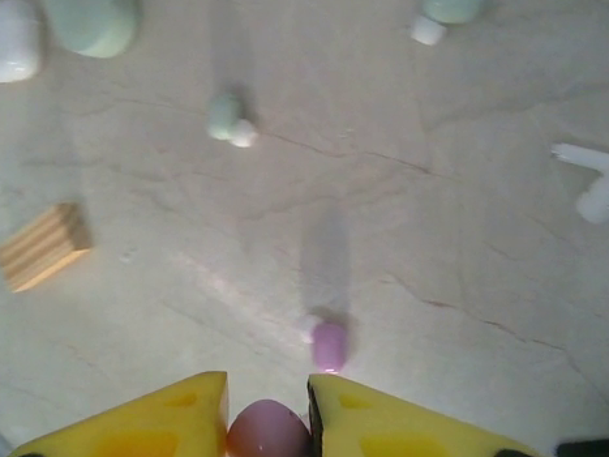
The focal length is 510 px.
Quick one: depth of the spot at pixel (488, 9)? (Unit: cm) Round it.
19 cm
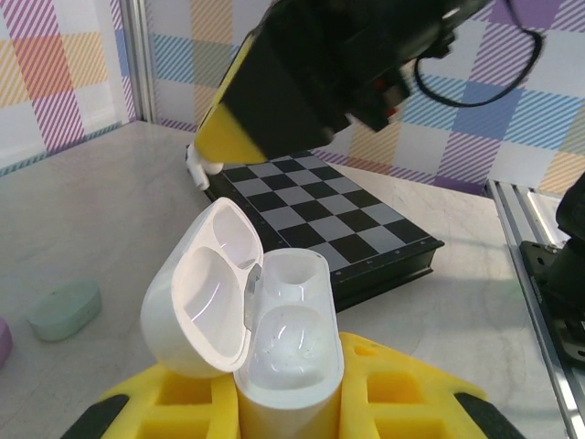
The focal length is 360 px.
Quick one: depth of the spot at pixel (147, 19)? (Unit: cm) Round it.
72 cm
